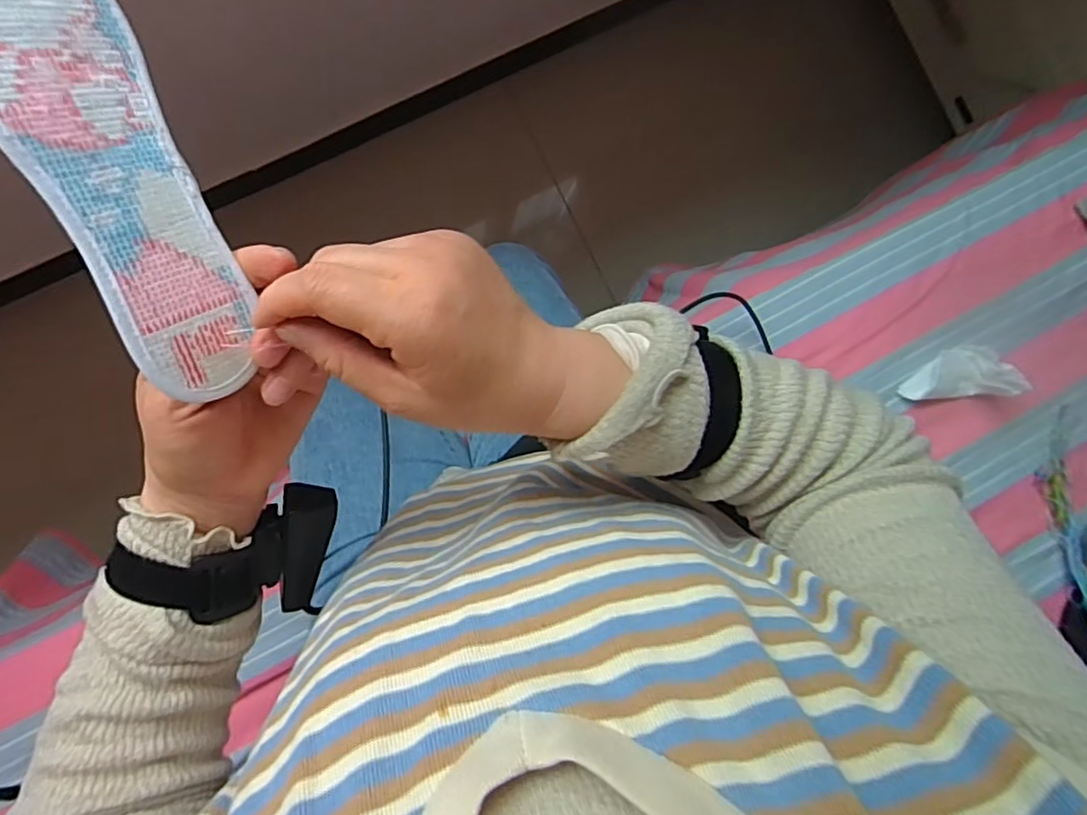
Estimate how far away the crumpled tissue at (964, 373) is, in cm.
63.2
